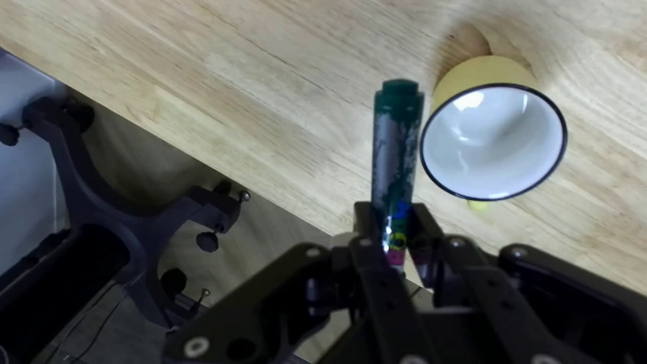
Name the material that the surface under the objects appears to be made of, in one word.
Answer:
Wood
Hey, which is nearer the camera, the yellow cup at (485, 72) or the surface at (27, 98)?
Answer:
the yellow cup at (485, 72)
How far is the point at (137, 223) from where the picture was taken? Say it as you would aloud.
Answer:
one thousand three hundred fourteen millimetres
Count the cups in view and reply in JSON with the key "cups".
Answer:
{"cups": 1}
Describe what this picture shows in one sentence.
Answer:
A black gripper holds a marker with a dark green cap above a light wooden surface, next to a yellow cup with a white inside and a dark rim.
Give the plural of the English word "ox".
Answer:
Oxen
